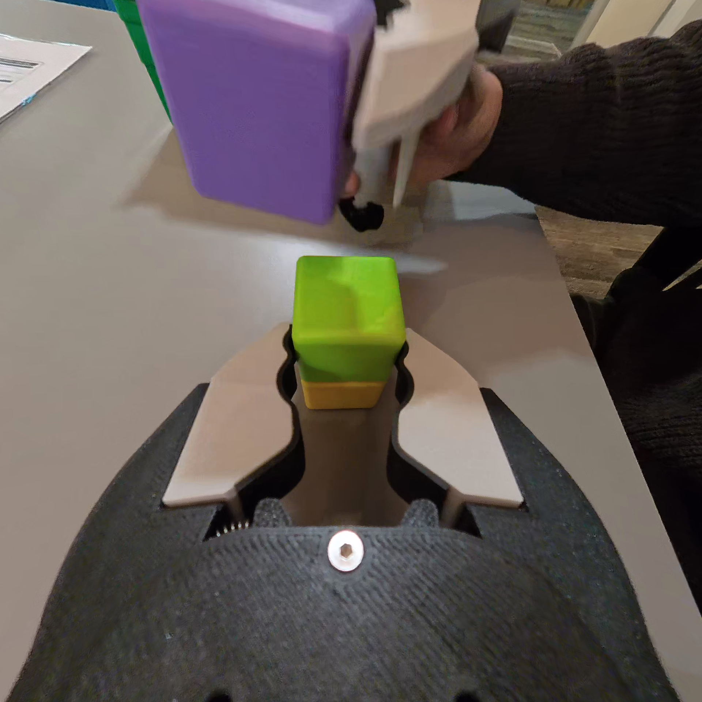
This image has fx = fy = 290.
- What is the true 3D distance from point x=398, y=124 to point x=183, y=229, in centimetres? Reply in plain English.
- About 21.8 cm.
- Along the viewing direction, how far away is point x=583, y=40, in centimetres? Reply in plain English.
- It's roughly 263.2 cm from the lens.
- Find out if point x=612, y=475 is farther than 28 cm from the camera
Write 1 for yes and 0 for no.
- 0
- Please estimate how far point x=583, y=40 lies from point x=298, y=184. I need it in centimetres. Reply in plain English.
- Straight line: 428.2 cm.
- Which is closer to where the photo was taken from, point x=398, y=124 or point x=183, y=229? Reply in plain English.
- Point x=398, y=124 sits closer.
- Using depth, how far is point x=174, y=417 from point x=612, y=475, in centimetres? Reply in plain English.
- Looks like 23.2 cm.
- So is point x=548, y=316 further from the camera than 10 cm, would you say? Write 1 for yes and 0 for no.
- 1
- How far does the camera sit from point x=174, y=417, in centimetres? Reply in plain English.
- Looks like 8.0 cm.
